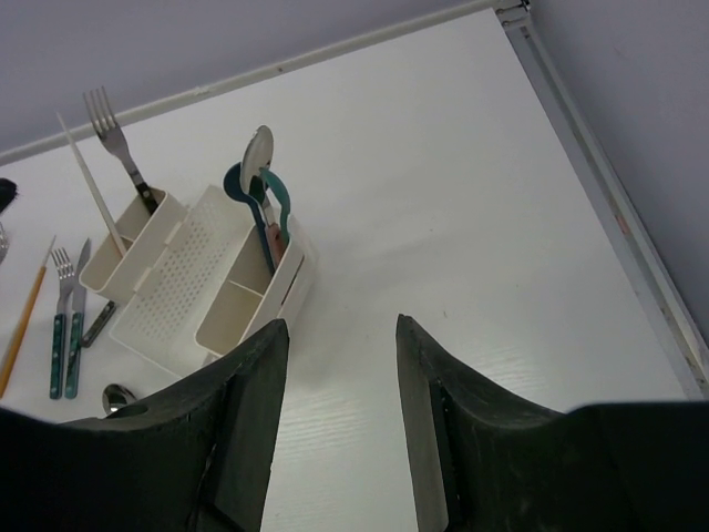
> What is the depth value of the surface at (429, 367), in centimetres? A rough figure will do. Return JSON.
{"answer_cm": 10}
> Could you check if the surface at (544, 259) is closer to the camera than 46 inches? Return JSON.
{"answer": true}
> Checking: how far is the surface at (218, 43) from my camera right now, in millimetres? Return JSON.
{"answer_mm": 687}
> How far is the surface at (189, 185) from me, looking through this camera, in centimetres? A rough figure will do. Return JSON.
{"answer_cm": 65}
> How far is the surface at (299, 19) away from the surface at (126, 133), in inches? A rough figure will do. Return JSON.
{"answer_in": 13}
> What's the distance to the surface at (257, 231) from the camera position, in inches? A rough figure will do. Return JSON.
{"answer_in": 16}
